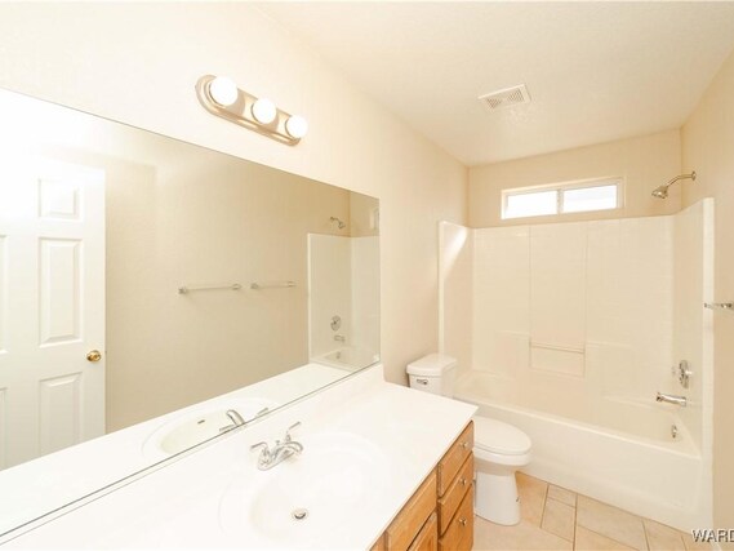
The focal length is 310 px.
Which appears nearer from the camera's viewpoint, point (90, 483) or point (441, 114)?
point (90, 483)

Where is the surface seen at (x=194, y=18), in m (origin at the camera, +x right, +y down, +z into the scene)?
(-0.56, -0.83, 0.98)

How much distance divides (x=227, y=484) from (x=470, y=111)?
2.32 meters

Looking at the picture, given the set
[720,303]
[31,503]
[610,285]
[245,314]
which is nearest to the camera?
[31,503]

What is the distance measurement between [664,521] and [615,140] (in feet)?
8.66

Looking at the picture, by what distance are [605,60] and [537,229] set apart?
62.3 inches

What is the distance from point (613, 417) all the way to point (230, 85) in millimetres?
3411

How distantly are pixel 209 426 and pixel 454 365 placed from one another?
5.87ft

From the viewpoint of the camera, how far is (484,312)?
3.25m

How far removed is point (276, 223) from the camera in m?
1.31

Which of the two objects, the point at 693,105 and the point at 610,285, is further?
the point at 610,285

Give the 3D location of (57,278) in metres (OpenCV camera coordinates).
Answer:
(-0.76, 0.01, 0.73)

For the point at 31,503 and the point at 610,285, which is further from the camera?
the point at 610,285

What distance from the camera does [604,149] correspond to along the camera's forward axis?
2.73m

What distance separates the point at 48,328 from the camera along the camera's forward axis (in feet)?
2.36

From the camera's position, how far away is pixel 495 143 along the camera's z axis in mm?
2649

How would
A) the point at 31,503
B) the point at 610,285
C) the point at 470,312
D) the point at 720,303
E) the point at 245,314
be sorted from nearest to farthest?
1. the point at 31,503
2. the point at 245,314
3. the point at 720,303
4. the point at 610,285
5. the point at 470,312

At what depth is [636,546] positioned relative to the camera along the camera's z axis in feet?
5.73

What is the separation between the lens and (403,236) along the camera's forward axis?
2120 millimetres

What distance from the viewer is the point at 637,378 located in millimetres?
2604

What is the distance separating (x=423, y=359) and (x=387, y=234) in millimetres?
975

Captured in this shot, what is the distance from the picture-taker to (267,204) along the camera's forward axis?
1252 mm

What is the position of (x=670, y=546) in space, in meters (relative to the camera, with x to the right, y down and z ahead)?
(1.60, 1.44, 1.76)
